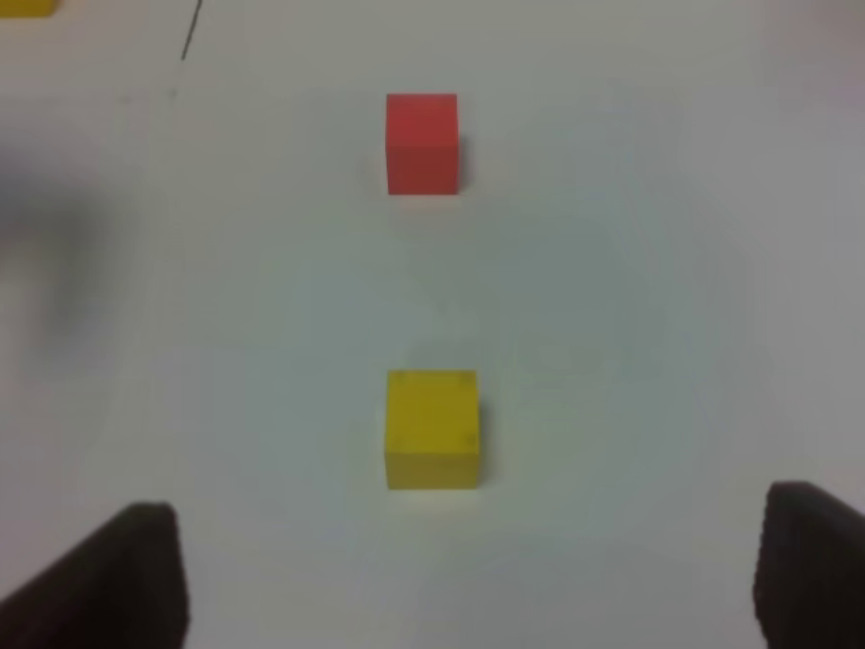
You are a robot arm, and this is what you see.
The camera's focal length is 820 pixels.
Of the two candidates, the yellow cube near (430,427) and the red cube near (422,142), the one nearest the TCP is the yellow cube.
